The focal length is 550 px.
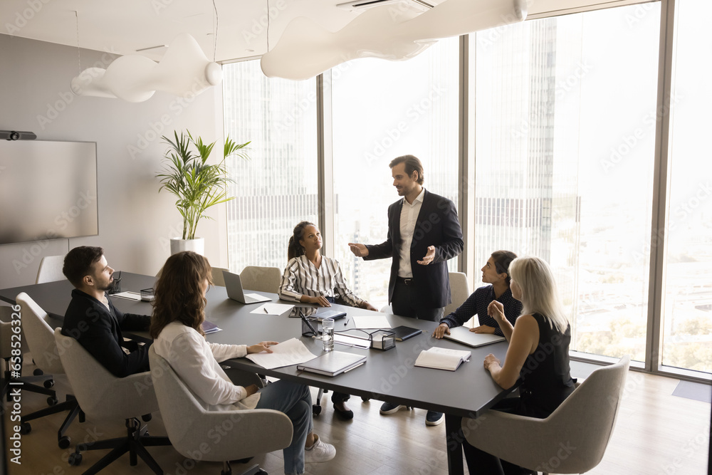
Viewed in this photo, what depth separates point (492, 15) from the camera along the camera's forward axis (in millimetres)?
2225

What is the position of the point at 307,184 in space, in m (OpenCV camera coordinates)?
(-0.57, -0.63, 6.55)

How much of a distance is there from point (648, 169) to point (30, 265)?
5.97 metres

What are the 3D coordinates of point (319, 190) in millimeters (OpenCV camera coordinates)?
(-426, -547, 6383)

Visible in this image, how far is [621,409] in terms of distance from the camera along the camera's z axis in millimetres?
3799

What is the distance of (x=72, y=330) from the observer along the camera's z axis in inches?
109

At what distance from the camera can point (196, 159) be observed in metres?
6.95

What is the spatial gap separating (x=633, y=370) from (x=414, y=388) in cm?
308

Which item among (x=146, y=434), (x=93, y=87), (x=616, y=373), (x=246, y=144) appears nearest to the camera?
(x=616, y=373)

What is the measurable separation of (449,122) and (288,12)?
1789 millimetres

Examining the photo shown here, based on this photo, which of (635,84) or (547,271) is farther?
(635,84)

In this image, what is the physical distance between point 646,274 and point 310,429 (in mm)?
3174

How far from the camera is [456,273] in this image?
409 centimetres

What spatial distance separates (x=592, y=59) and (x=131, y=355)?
4160mm

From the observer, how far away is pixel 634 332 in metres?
4.60

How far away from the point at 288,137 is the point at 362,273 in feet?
6.36

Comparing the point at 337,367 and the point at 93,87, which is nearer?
the point at 337,367

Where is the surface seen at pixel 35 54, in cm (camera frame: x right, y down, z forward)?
(-327, -187, 560)

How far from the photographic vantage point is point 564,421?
2.15 metres

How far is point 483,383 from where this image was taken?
2375 mm

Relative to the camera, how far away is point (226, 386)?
8.03ft

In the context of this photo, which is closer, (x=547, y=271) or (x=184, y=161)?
(x=547, y=271)

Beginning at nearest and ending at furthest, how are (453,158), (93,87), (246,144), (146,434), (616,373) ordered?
(616,373) → (146,434) → (93,87) → (453,158) → (246,144)
